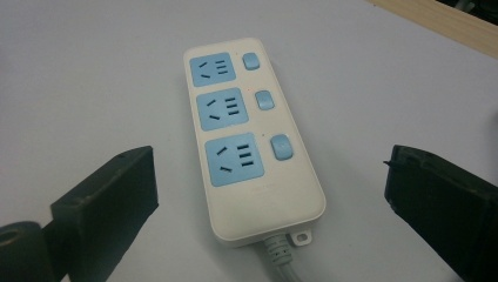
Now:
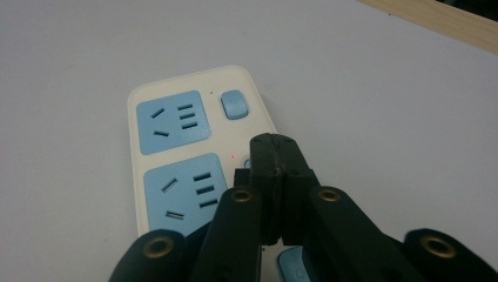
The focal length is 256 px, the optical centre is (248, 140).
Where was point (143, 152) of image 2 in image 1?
[195, 85]
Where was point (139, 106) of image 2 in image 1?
[191, 60]
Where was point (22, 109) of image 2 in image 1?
[109, 64]
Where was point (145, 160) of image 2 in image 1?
[196, 89]
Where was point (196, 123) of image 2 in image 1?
[227, 71]
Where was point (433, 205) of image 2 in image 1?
[377, 131]
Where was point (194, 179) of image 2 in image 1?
[225, 100]
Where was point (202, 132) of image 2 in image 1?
[231, 76]
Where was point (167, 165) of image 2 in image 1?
[209, 92]
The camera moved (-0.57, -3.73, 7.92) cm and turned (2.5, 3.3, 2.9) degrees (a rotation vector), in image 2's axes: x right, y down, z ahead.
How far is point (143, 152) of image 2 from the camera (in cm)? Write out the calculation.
In image 1: (195, 85)
Lens distortion: small
Without the rotation = (195, 85) rotated by (-2.5, -3.3, -2.9) degrees = (177, 99)
Shift in y = 99 - 152 = -53 px
Pixels from centre = 99 - 140 = -41 px
Depth = (focal length · move down - pixels from centre · move ahead) / shift = (256 · (-3.73) - (-41) · 7.92) / (-53) = (-954.88 - (-324.72)) / (-53) = -630.16 / (-53) = 11.9 cm
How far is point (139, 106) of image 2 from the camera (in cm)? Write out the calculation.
In image 1: (191, 60)
Lens distortion: small
Without the rotation = (191, 60) rotated by (-2.5, -3.3, -2.9) degrees = (172, 74)
Shift in x = 172 - 139 = 33 px
Pixels from centre = 172 - 248 = -76 px
Depth = (focal length · move right - pixels from centre · move ahead) / shift = (256 · (-0.57) - (-76) · 7.92) / 33 = (-145.92 - (-601.92)) / 33 = 456 / 33 = 13.8 cm
